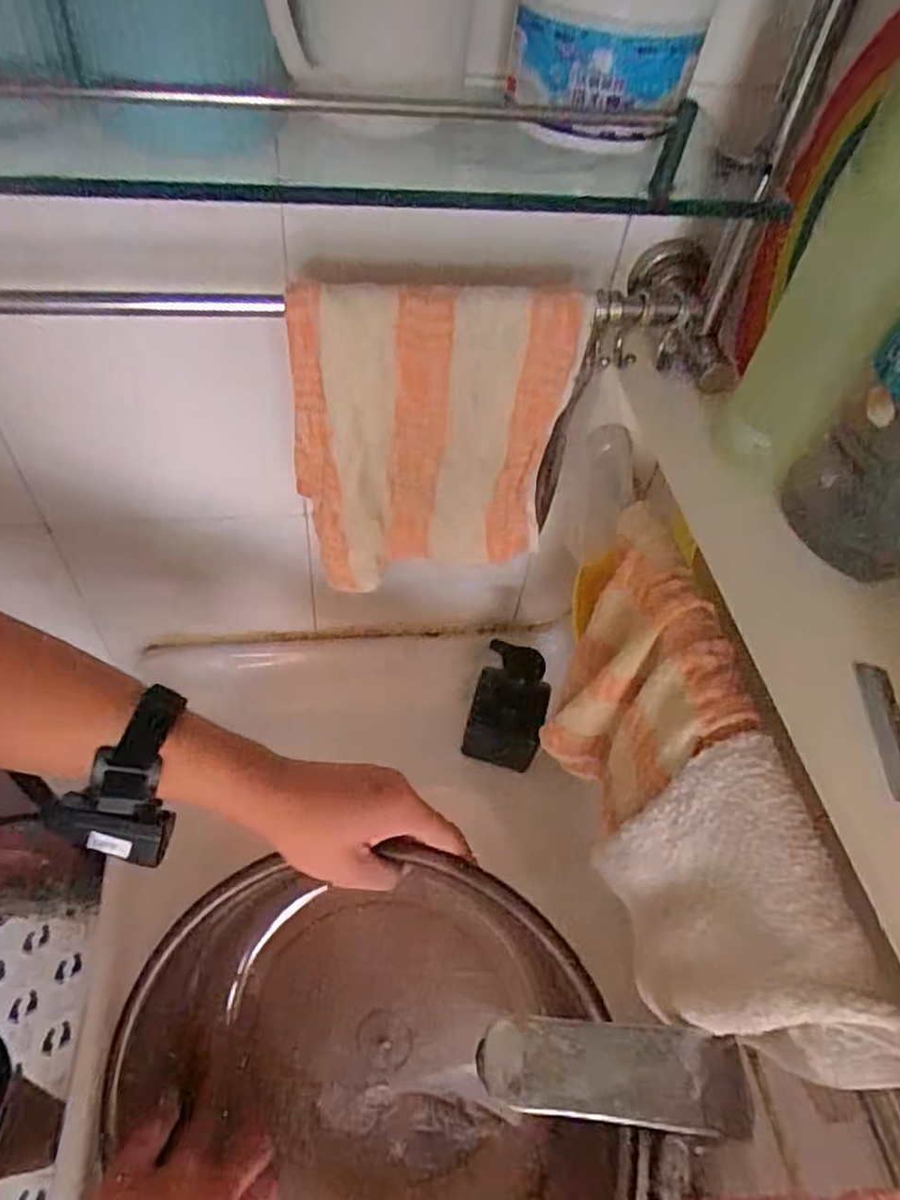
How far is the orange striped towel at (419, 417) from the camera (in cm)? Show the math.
Opposite edges: (365, 283), (365, 593)
True size ≈ 19.4 cm
Apparent size = 593 - 283 = 310 px
Focal length ≈ 690 px
Depth = focal length × true size / apparent size = 690 × 19.4 / 310 = 43.2 cm
